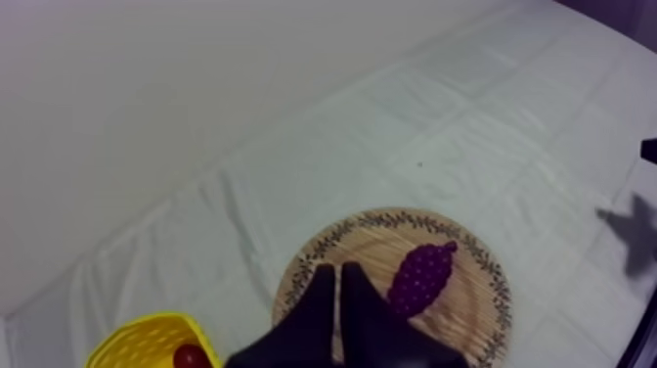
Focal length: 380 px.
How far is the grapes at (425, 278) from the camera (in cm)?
53.6
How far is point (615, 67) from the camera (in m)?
0.737
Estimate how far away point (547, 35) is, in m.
0.855
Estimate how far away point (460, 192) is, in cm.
60.3
